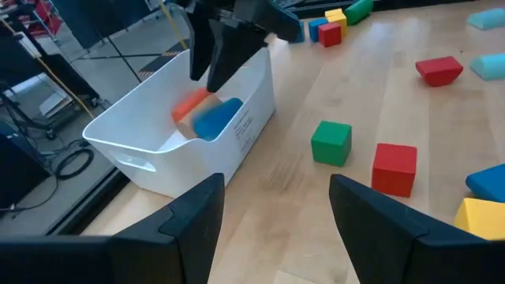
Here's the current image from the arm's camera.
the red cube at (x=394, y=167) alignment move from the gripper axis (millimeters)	right: 96 and down: 27
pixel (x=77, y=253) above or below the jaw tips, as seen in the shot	below
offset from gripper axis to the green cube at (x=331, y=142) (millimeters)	right: 59 and down: 22
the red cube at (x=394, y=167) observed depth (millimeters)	194
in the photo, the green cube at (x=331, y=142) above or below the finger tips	above
